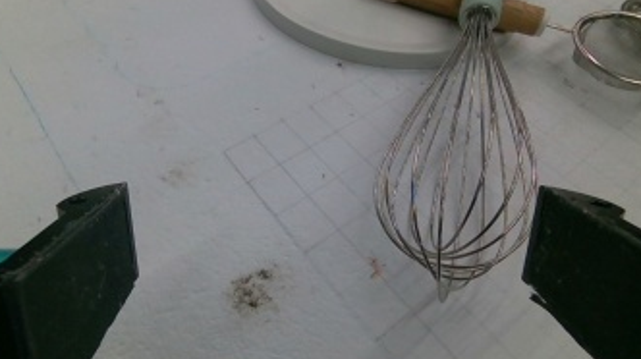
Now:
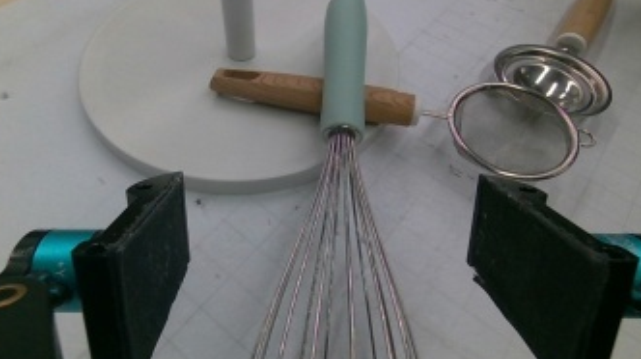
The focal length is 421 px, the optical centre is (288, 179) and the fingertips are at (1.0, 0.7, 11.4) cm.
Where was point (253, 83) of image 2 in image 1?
out of view
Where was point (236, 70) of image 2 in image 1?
out of view
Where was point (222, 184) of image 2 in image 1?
[363, 51]
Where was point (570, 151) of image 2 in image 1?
out of view
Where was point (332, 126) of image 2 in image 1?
[472, 6]
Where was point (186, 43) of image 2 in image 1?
out of view
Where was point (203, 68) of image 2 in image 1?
out of view
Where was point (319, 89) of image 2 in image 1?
out of view
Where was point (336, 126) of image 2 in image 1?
[477, 6]
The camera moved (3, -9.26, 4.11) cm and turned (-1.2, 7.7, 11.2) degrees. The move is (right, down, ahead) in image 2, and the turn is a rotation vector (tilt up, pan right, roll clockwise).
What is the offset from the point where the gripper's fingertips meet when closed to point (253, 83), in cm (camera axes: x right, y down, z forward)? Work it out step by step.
Same point in image 1: out of view, so can't triangulate
Estimated depth ≈ 24.4 cm
Right of the camera = (x − centre x) × depth / focal length = (253 − 288) × 24.4 / 421 = -2.0 cm
Down from the camera = (y − centre y) × depth / focal length = (83 − 179) × 24.4 / 421 = -5.6 cm
From the fingertips = (right, down, depth) − fingertips = (-2.0, -5.6, 24.4) − (1.0, 0.7, 11.4) = (-3.0, -6.3, 13.0) cm
Would closing now pinch that exact spot? no
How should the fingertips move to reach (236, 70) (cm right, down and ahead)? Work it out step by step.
Same point in image 1: out of view, so can't triangulate
Estimated depth ≈ 25.3 cm
Right of the camera = (x − centre x) × depth / focal length = (236 − 288) × 25.3 / 421 = -3.1 cm
Down from the camera = (y − centre y) × depth / focal length = (70 − 179) × 25.3 / 421 = -6.6 cm
From the fingertips = (right, down, depth) − fingertips = (-3.1, -6.6, 25.3) − (1.0, 0.7, 11.4) = (-4.1, -7.3, 13.9) cm
Would closing now pinch that exact spot? no
